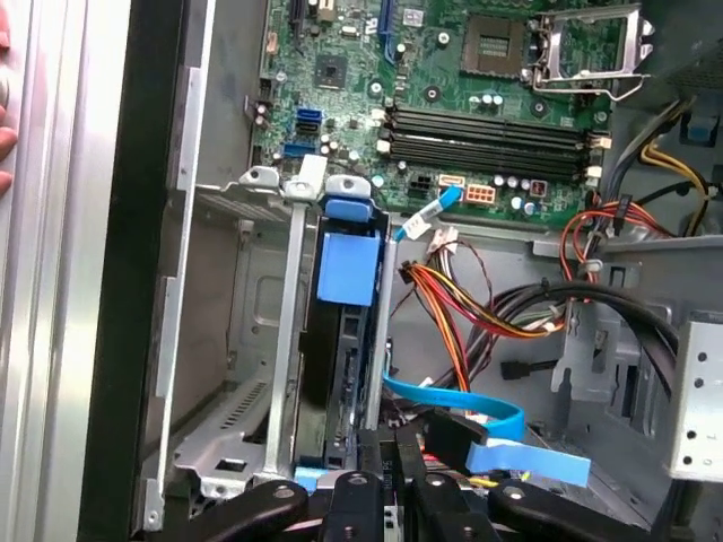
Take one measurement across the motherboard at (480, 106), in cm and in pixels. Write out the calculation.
Real size: about 24.5 cm
Edges: (259, 89), (608, 117)
Size in pixels = sqrt((608 - 259)^2 + (117 - 89)^2) = 350 px
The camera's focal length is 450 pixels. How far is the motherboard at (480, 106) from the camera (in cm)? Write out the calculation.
Distance = focal length * real size / size in pixels = 450 * 24.5 / 350 = 31.5 cm
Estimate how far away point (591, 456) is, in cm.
29.0
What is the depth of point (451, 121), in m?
0.307
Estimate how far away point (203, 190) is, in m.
0.178
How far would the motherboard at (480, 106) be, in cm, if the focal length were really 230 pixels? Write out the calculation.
Distance = focal length * real size / size in pixels = 230 * 24.5 / 350 = 16.1 cm
